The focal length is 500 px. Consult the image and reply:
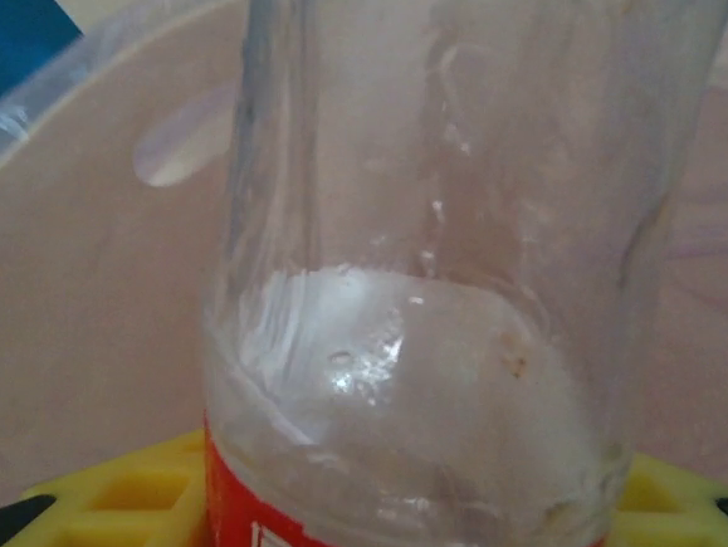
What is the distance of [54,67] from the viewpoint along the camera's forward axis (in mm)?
149

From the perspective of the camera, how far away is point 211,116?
0.640ft

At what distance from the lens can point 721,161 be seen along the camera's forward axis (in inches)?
6.20

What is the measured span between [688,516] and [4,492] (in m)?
0.17

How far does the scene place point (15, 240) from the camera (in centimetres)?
15.4

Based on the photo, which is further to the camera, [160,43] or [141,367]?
[141,367]

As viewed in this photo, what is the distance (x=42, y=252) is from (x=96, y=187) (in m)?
0.03

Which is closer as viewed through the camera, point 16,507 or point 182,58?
point 16,507

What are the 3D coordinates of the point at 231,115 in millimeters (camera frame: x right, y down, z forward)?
(-54, -65, 201)

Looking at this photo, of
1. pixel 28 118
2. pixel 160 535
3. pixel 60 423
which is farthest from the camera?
pixel 60 423

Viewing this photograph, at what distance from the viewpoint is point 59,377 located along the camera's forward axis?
17.1cm

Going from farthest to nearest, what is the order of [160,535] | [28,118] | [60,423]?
[60,423]
[28,118]
[160,535]

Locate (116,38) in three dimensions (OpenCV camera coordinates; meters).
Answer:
(-0.078, -0.074, 0.156)

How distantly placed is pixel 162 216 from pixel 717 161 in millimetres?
205

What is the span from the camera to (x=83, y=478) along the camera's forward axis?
2.74 inches

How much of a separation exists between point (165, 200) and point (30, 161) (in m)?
0.05

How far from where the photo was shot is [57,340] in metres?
0.17

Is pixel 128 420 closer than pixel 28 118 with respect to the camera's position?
No

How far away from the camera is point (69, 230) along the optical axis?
0.17m

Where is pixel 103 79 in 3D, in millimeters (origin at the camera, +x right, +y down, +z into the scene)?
(-83, -62, 158)

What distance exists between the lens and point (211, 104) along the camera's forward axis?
0.19 metres

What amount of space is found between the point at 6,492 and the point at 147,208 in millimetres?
104
